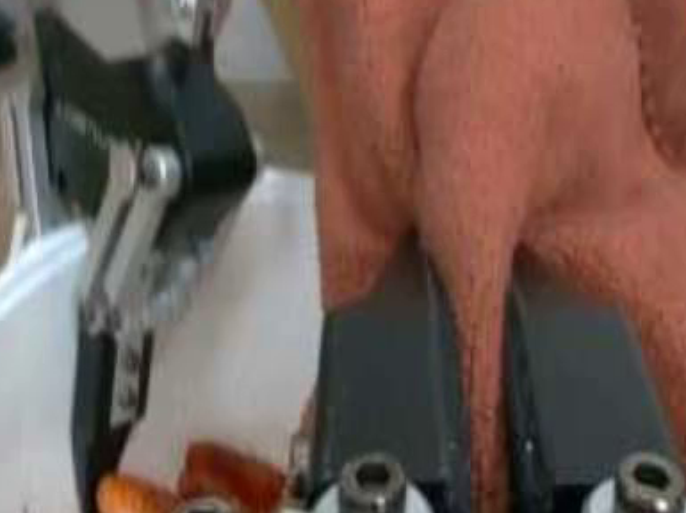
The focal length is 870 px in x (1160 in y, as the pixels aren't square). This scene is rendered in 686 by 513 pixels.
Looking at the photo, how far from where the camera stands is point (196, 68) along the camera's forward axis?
0.795ft

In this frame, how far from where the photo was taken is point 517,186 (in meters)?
0.130

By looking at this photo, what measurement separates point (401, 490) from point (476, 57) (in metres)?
0.068

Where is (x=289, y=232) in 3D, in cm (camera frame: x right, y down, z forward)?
(-1.8, -0.6, 29.8)

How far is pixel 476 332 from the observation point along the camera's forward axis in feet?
0.381

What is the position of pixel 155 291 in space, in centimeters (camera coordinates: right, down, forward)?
(-5.6, 0.8, 26.8)

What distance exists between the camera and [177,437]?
1.028ft

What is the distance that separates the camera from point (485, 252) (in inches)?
4.79

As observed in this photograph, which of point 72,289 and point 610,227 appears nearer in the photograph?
point 610,227

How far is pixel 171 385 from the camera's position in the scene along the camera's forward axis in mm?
303

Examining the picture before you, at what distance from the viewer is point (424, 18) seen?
0.522ft

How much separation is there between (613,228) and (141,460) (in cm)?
20.7

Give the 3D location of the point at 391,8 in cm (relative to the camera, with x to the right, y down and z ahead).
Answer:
(0.9, -3.4, 15.9)

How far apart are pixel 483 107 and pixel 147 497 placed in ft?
0.650

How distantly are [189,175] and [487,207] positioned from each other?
130 millimetres

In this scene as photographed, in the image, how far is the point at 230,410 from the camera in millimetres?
317

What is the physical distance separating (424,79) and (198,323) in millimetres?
173

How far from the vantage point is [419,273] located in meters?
0.124

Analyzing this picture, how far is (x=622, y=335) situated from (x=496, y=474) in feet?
0.072
